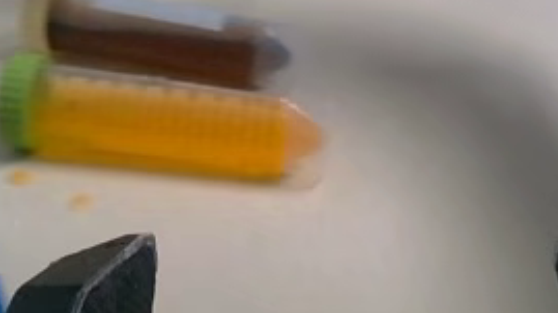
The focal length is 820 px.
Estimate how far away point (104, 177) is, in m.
0.28
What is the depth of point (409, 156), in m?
0.31
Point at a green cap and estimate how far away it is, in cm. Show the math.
Pixel: (23, 75)
Edge pixels: (9, 145), (27, 53)
Size in pixels = sqrt((27 - 9)^2 + (145 - 53)^2) = 94 px
Real size ≈ 3.2 cm
Distance = focal length * real size / size in pixels = 820 * 3.2 / 94 = 27.9 cm
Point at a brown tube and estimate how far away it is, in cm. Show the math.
Pixel: (110, 32)
Edge pixels: (23, 13), (283, 66)
Size in pixels = sqrt((283 - 23)^2 + (66 - 13)^2) = 265 px
Real size ≈ 10.9 cm
Distance = focal length * real size / size in pixels = 820 * 10.9 / 265 = 33.7 cm
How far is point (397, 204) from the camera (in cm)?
28.7
